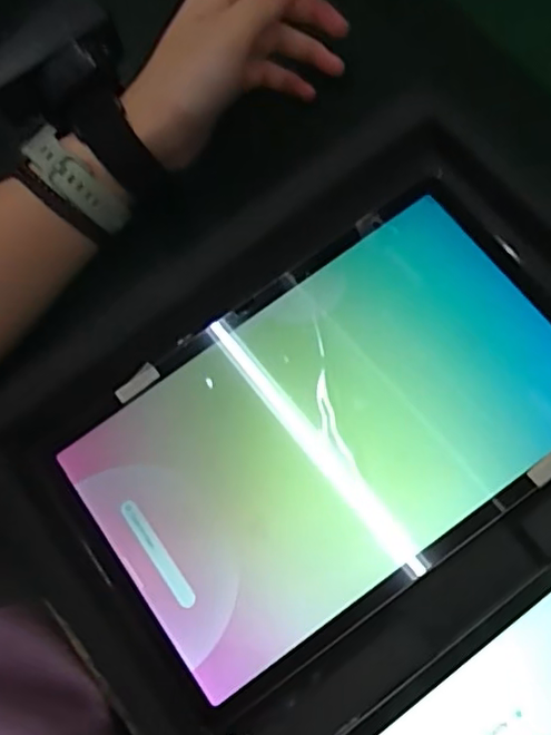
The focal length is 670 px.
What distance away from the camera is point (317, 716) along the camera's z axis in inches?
10.45

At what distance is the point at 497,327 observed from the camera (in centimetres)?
33.1

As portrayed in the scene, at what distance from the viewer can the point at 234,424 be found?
1.124 ft

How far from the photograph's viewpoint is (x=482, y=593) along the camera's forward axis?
0.274 metres

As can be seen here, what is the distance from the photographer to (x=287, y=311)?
355 millimetres

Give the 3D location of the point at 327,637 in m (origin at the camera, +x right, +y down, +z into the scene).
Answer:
(0.024, 0.122, 0.288)

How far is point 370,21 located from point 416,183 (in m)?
0.112

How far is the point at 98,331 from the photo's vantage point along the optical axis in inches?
14.39

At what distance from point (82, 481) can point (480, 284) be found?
221 millimetres

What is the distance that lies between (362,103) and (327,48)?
0.045 metres

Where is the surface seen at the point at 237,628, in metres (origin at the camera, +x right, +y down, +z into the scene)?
(-0.017, 0.122, 0.302)

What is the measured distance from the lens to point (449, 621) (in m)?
0.270

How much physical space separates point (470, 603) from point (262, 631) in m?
0.096

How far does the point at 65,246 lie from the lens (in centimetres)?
37.9

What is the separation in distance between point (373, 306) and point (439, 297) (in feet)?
0.110

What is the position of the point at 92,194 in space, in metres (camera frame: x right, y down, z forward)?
(-0.089, -0.083, 0.371)

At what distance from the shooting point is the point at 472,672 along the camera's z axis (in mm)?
260

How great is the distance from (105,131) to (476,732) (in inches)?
13.27
